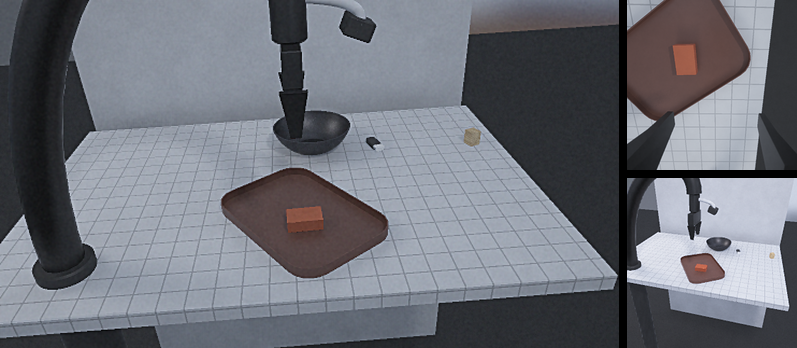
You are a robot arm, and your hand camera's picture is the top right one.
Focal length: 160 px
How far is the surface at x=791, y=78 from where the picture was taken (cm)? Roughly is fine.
127cm.
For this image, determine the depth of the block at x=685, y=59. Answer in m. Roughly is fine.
0.32m.
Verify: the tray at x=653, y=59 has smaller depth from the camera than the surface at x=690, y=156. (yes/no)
Yes.
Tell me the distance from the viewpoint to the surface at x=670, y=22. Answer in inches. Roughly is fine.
12in.
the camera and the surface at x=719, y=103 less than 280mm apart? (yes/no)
No.
